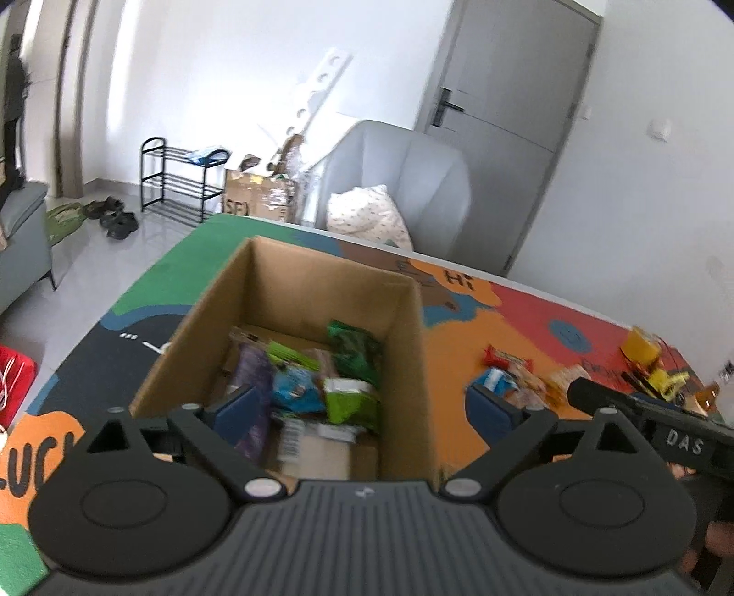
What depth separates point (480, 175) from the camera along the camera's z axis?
1855 mm

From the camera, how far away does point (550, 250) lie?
1.672 m

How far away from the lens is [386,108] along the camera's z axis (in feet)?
5.567

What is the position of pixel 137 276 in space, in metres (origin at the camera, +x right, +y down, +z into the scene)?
(-1.151, -0.154, 1.466)

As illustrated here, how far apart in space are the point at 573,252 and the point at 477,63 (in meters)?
1.163

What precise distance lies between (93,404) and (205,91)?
2.191 meters

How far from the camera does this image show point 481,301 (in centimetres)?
52.7

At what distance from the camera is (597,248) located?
1.249 metres

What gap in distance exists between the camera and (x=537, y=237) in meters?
1.842

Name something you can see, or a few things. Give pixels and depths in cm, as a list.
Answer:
- black shoe rack (179, 184): 202.3 cm
- open cardboard box (317, 284): 31.1 cm

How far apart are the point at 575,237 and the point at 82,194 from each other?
336.7cm

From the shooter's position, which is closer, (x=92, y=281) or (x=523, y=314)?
(x=523, y=314)

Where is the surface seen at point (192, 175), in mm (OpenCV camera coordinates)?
(-1147, -882, 1975)

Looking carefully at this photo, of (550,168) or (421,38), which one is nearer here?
(421,38)

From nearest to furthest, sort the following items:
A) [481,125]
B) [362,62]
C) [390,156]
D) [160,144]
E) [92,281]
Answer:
1. [390,156]
2. [92,281]
3. [362,62]
4. [481,125]
5. [160,144]

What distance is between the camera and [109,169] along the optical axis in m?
2.014

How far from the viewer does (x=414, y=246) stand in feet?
3.655

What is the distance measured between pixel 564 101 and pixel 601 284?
3.878 feet
